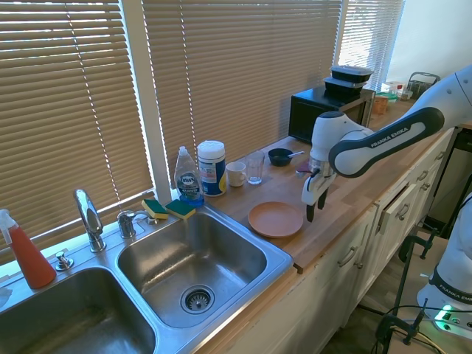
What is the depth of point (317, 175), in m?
0.88
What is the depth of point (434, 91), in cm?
64.4
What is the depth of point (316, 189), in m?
0.86
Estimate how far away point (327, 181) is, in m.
0.94
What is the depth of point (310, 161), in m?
0.89
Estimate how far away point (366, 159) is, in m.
0.71
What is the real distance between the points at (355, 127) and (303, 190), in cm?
22.4
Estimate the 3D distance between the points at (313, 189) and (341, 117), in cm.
21.0
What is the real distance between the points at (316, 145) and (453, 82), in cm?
33.4
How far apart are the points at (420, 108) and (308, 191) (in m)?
0.34
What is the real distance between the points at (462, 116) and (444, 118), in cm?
3.9
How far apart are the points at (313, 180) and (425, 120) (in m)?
0.32
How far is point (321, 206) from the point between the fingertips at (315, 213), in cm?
4.0
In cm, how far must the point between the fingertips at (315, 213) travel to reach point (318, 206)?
4.0
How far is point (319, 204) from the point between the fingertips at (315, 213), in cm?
4.1
